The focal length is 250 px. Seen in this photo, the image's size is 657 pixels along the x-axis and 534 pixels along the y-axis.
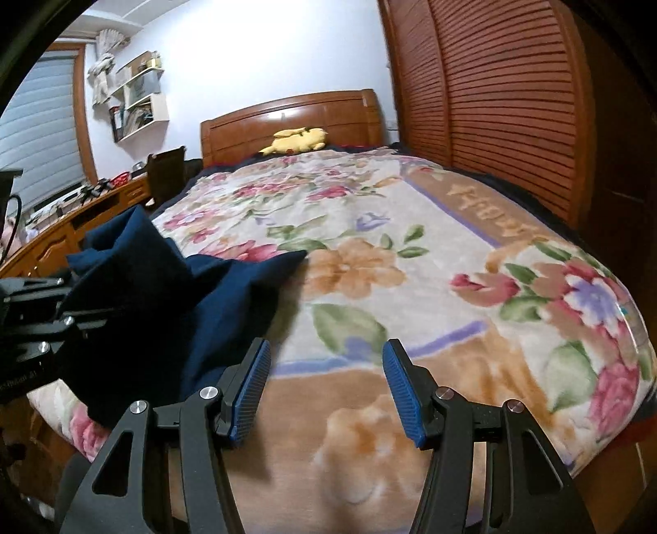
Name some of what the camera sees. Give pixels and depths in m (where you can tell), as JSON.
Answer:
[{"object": "desk", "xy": [62, 226]}, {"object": "garment", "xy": [164, 303]}, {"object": "wooden headboard", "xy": [288, 118], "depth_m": 1.657}, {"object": "yellow plush toy", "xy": [296, 139], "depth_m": 1.576}, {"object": "slatted wardrobe", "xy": [492, 103], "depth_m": 0.502}]

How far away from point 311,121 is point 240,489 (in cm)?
204.8

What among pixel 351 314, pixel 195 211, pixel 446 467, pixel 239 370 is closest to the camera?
pixel 446 467

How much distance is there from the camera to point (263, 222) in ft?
2.083

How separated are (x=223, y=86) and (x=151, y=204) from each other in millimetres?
1135

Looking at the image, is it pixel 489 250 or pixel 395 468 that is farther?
pixel 489 250

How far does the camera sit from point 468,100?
24.36 inches

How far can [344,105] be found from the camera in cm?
162.4

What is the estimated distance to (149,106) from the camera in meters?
1.371

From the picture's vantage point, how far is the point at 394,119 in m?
1.730

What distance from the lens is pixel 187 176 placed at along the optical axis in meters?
1.578

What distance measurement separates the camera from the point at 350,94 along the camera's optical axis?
1.593 metres

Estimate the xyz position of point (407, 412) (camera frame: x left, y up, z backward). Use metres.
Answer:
(-0.027, -0.045, -0.074)

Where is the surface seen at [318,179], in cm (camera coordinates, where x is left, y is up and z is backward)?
(3.7, 40.6, -98.1)

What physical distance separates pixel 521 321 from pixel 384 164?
0.798m

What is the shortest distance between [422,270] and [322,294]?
15.1cm

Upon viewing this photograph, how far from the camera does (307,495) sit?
0.135 meters

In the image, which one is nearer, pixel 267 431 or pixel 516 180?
pixel 267 431
